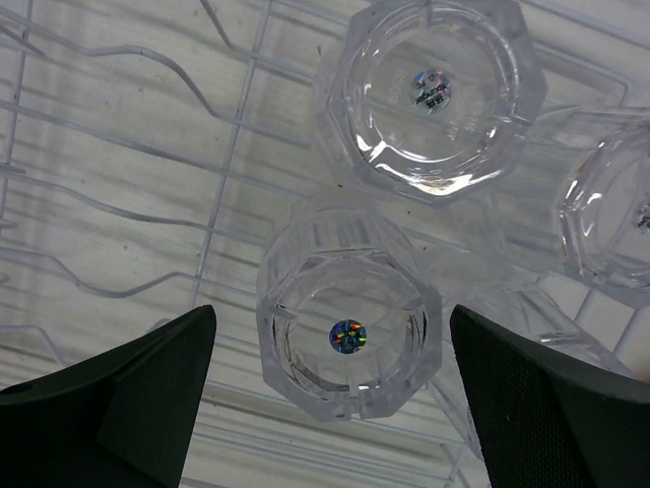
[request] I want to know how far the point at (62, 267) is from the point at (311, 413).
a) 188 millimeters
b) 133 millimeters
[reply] a)
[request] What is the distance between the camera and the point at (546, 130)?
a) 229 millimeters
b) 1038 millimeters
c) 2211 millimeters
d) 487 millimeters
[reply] a)
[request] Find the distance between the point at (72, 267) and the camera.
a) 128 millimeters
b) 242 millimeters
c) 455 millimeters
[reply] b)
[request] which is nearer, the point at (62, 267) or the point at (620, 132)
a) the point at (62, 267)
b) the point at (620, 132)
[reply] b)
